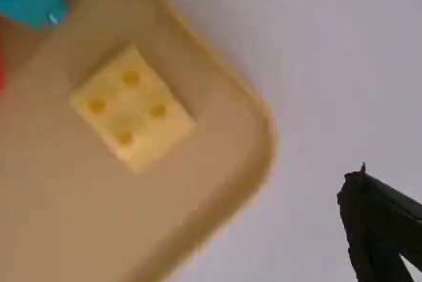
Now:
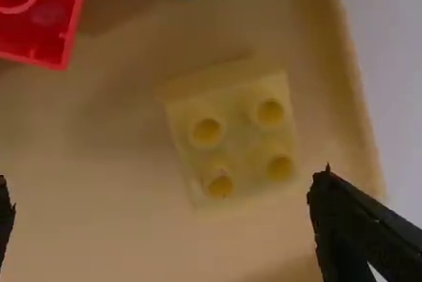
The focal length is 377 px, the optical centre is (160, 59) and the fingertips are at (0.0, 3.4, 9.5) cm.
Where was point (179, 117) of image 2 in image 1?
[80, 105]
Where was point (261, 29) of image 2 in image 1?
[121, 26]
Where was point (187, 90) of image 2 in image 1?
[81, 86]
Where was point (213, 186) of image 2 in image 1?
[122, 141]
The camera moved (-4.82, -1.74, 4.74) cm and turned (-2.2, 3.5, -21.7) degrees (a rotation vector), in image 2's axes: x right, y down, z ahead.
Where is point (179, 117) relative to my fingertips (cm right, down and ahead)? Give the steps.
Match in image 1: (80, 105)
Lens distortion: small
Corrected for the turn = (80, 105) rotated by (2.2, -3.5, 21.7) degrees = (47, 54)
Parallax in x = 47 − 179 = -132 px
Pixels from centre = 47 − 160 = -113 px
Depth = (focal length × move right − pixels from centre × move ahead) ÷ parallax = (377 × (-4.82) − (-113) × 4.74) ÷ (-132) = (-1817.14 − (-535.62)) ÷ (-132) = -1281.52 ÷ (-132) = 9.7 cm
Right of the camera = (x − centre x) × depth ÷ focal length = (179 − 160) × 9.7 ÷ 377 = 0.5 cm
Down from the camera = (y − centre y) × depth ÷ focal length = (117 − 59) × 9.7 ÷ 377 = 1.5 cm
From the fingertips = (right, down, depth) − fingertips = (0.5, 1.5, 9.7) − (0.0, 3.4, 9.5) = (0.5, -1.9, 0.2) cm
Between the fingers? maybe
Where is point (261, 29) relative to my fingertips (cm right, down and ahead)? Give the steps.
Match in image 1: (121, 26)
Lens distortion: small
Corrected for the turn = (121, 26) rotated by (2.2, -3.5, 21.7) degrees = (116, -5)
Parallax in x = 116 − 261 = -145 px
Pixels from centre = 116 − 160 = -44 px
Depth = (focal length × move right − pixels from centre × move ahead) ÷ parallax = (377 × (-4.82) − (-44) × 4.74) ÷ (-145) = (-1817.14 − (-208.56)) ÷ (-145) = -1608.58 ÷ (-145) = 11.1 cm
Right of the camera = (x − centre x) × depth ÷ focal length = (261 − 160) × 11.1 ÷ 377 = 3.0 cm
Down from the camera = (y − centre y) × depth ÷ focal length = (29 − 59) × 11.1 ÷ 377 = -0.9 cm
From the fingertips = (right, down, depth) − fingertips = (3.0, -0.9, 11.1) − (0.0, 3.4, 9.5) = (3.0, -4.3, 1.6) cm
Between the fingers? no
